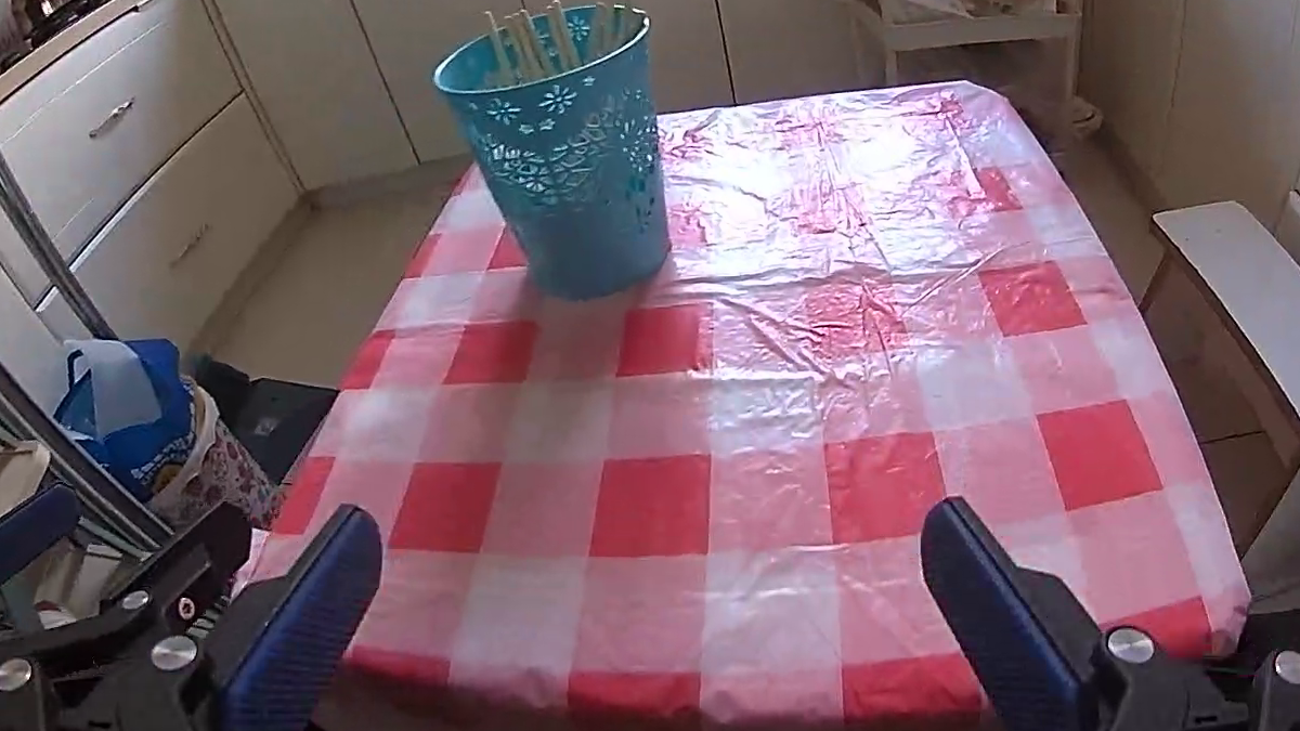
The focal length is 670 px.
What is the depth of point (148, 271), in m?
1.051
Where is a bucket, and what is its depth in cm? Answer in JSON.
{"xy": [568, 165], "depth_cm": 35.6}
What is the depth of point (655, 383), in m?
0.366
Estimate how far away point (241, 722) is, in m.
0.062
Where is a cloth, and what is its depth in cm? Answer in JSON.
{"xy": [757, 468], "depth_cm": 31.1}
